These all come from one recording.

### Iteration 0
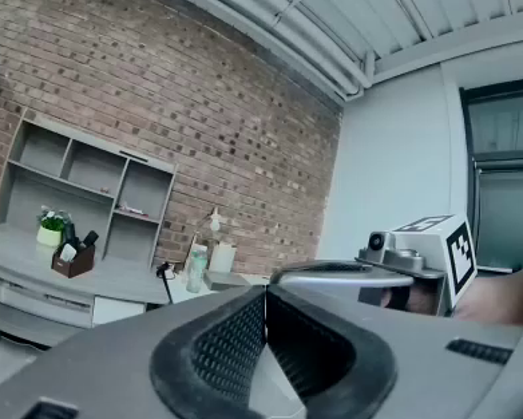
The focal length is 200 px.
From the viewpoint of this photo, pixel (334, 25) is 132 cm away.
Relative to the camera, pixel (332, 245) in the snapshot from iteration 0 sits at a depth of 178 cm.
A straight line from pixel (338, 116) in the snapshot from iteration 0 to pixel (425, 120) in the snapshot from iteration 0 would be 90 cm long.

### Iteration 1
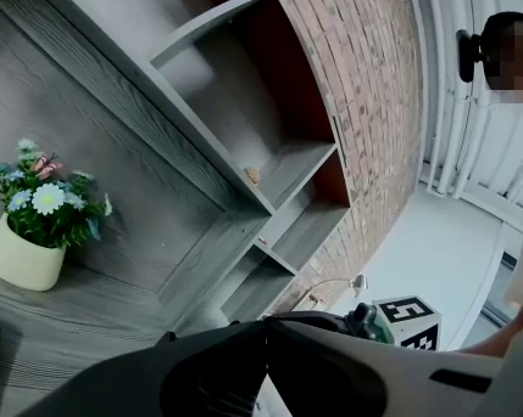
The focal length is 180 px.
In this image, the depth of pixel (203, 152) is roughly 32 cm.
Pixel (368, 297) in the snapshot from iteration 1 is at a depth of 146 cm.
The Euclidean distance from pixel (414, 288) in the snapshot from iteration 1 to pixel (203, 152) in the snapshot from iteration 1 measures 198 cm.
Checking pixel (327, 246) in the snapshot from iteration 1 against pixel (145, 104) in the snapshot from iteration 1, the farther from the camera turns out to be pixel (327, 246) in the snapshot from iteration 1.
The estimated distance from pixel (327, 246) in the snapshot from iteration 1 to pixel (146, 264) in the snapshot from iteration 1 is 80 cm.
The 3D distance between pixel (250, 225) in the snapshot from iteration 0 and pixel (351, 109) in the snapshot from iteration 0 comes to 164 cm.
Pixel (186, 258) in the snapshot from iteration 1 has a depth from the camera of 41 cm.
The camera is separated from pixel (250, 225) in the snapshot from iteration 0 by 148 cm.
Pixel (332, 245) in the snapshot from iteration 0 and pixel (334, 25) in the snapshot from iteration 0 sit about 201 cm from each other.
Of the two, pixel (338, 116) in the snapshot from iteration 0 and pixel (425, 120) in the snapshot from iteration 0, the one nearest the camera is pixel (425, 120) in the snapshot from iteration 0.
